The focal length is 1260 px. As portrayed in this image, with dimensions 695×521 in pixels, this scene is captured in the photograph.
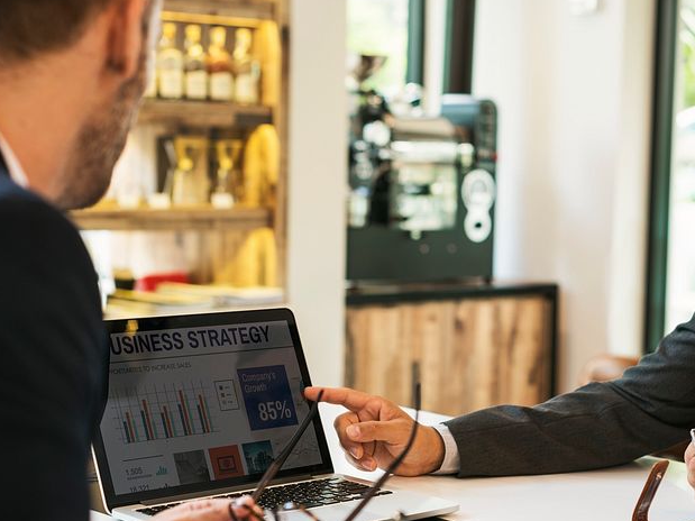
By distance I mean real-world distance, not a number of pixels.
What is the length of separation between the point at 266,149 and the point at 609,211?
5.16 ft

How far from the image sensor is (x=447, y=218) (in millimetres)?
5046

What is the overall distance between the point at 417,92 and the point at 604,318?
4.02 ft

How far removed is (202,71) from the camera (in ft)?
14.1

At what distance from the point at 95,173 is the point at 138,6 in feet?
0.48

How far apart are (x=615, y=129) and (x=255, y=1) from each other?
1.69 metres

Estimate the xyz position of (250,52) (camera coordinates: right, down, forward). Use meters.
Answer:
(-0.34, -0.73, 4.44)

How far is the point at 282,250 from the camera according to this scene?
4402 mm

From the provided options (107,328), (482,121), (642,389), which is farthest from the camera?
(482,121)

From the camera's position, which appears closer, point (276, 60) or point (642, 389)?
point (642, 389)

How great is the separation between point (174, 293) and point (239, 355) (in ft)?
8.56

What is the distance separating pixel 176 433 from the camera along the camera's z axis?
166 centimetres

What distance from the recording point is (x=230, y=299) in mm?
4215

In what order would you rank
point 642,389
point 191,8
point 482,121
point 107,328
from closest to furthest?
point 107,328 < point 642,389 < point 191,8 < point 482,121

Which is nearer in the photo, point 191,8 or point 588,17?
point 191,8

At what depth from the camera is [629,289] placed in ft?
17.5

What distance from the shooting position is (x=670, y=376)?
2.12 meters

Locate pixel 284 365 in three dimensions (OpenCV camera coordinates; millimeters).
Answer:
(-87, 146, 1756)

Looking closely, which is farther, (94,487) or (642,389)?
(642,389)

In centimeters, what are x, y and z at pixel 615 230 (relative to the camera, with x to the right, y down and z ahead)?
(112, -12, 519)

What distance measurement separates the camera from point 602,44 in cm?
523

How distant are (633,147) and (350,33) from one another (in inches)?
52.0

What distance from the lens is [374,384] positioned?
4702 millimetres
